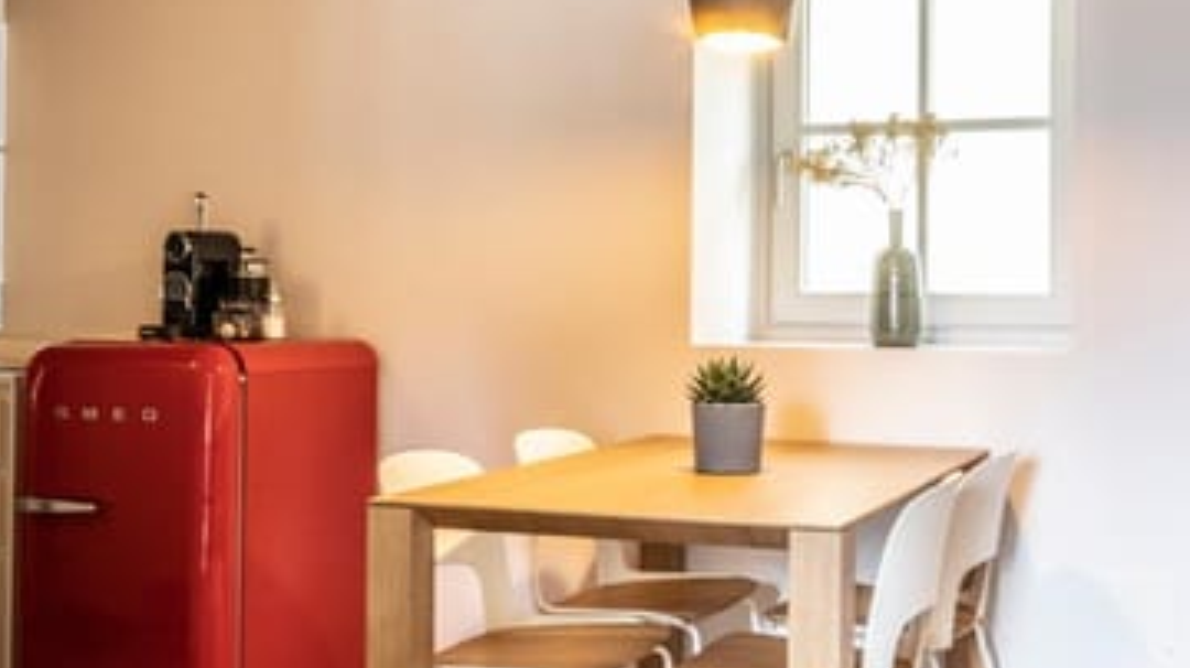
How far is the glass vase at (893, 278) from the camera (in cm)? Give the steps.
Opposite edges: (896, 208), (896, 349)
Actual span ≈ 34.5 cm
Span in the image = 349 - 208 = 141 px
Focal length ≈ 1490 px
Depth = focal length × actual span / span in the image = 1490 × 34.5 / 141 = 364.6 cm
